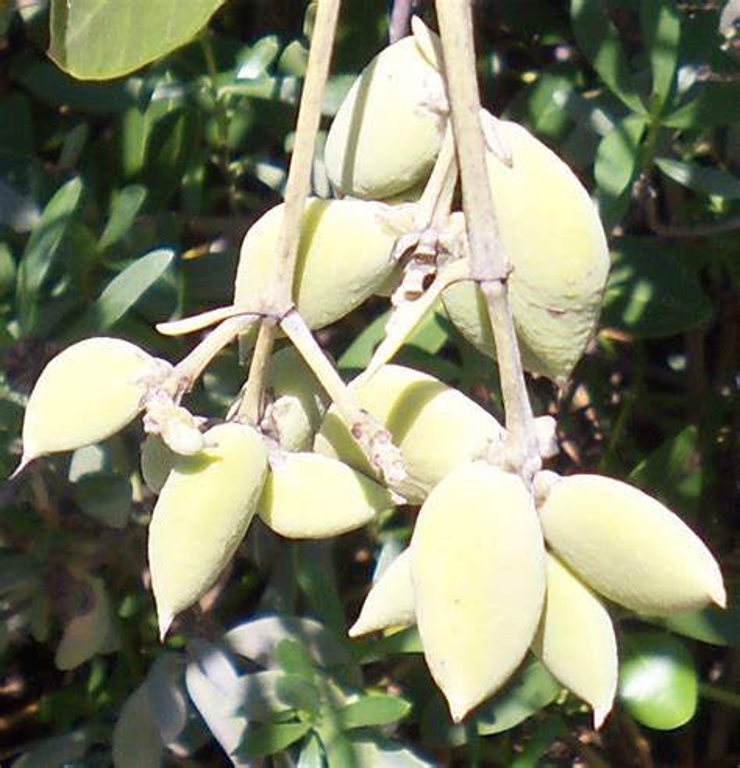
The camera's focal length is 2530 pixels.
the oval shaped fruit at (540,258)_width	24 mm
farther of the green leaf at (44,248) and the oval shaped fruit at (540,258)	the green leaf
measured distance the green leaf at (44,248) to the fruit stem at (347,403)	168 mm
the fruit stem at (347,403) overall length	29 mm
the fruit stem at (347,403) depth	369 mm
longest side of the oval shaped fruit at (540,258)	37 mm
